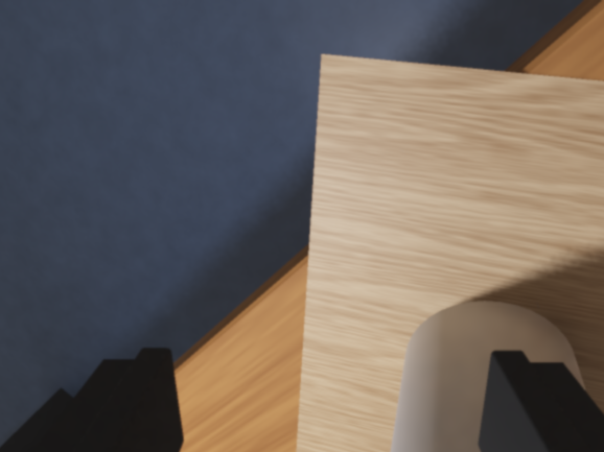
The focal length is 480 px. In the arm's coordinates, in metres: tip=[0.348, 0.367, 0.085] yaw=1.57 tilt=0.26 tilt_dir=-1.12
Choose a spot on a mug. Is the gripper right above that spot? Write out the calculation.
Mug: at (458, 397)
Spot straight below the gripper: (402, 174)
Offset right in the picture ≈ 0.028 m
Offset up in the picture ≈ -0.057 m
Picture right, in the arm's axes = (cos(yaw), sin(yaw)) = (cos(1.57), sin(1.57)) = (0.001, 1.000)
Picture up, in the arm's axes = (-sin(yaw), cos(yaw)) = (-1.000, 0.001)
Move = offset right × picture right + offset up × picture up = 0.028 × (0.001, 1.000) + (-0.057) × (-1.000, 0.001) = (0.057, 0.028) m
Target = tip + move = (0.348, 0.367) + (0.057, 0.028) = (0.405, 0.395) m
Distance to move = √(0.057² + 0.028²) = 0.064 m
Lined up (within 0.02 m)? 0.064 ≥ 0.02, so no
